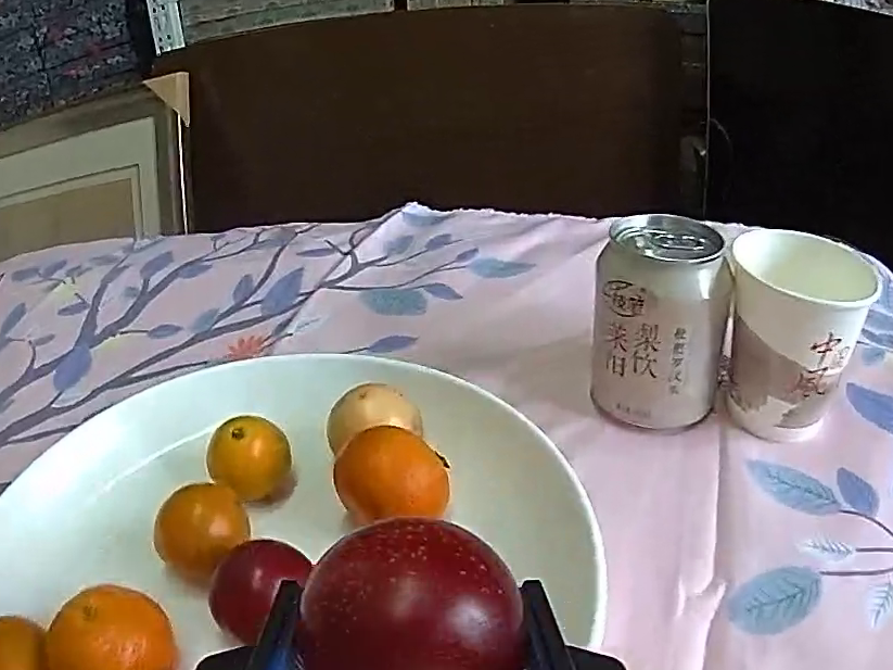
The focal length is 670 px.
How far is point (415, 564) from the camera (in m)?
0.101
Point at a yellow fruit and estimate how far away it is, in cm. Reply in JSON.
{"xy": [372, 414], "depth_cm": 27.6}
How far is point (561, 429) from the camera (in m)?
0.318
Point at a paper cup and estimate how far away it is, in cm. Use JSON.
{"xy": [795, 349], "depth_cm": 25.3}
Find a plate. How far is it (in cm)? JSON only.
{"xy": [551, 473], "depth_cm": 24.9}
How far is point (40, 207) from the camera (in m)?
1.136
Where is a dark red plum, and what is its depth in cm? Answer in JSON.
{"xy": [416, 631], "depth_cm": 9.7}
